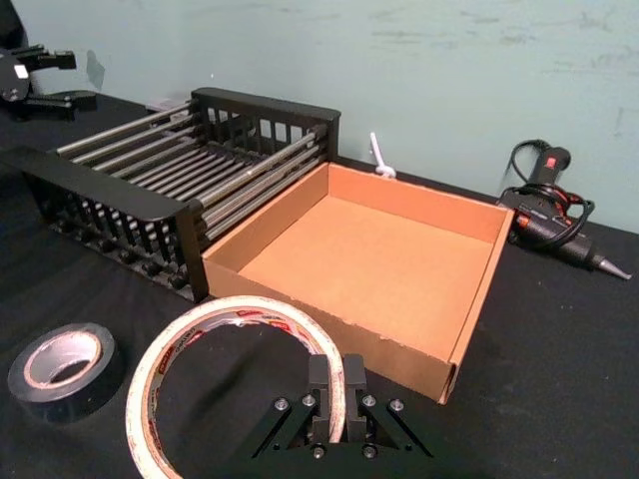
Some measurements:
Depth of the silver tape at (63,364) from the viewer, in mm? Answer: 262
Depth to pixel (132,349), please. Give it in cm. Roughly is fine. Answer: 28
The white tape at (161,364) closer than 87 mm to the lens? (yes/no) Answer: No.
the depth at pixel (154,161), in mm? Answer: 481
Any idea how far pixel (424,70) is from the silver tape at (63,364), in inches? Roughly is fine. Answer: 17
